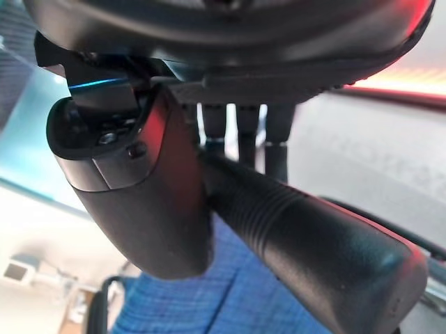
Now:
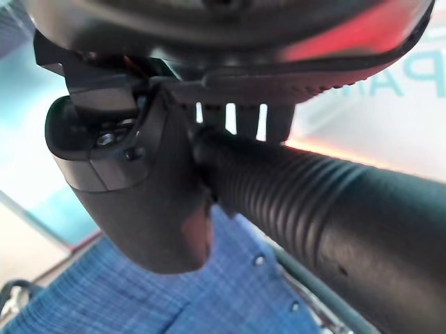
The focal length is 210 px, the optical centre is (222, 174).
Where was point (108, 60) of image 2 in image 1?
on the gripper
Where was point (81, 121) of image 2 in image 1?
on the gripper
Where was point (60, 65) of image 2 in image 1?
on the gripper
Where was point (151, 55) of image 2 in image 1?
on the gripper
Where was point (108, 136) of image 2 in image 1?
on the gripper
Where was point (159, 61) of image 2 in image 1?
on the gripper
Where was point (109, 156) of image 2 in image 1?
on the gripper
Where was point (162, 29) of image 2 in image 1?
on the gripper
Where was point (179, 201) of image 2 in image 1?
on the gripper
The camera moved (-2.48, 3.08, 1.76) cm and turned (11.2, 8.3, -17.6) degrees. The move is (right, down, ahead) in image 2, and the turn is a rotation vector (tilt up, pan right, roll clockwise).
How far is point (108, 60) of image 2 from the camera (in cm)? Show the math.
Match in image 1: it moves with the camera, so can't triangulate
Depth by eye ≈ 5.6 cm
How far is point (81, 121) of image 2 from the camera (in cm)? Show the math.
Match in image 1: it moves with the camera, so can't triangulate
Depth by eye ≈ 6.1 cm
